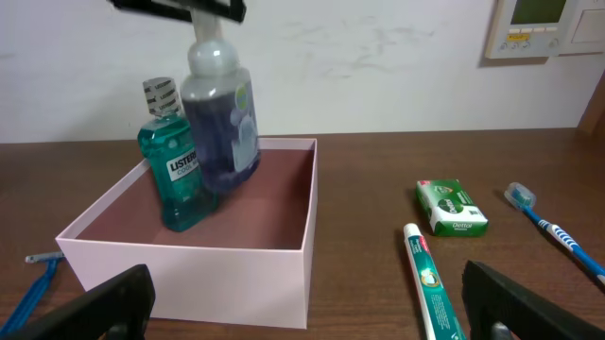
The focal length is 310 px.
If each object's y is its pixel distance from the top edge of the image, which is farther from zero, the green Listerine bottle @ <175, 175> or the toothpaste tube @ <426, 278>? the toothpaste tube
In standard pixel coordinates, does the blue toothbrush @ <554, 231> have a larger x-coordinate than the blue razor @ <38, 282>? yes
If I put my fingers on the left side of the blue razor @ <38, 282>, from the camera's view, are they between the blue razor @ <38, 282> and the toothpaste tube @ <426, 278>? no
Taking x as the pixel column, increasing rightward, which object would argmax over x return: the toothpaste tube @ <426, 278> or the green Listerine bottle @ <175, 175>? the toothpaste tube
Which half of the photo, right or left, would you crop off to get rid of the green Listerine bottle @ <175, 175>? left
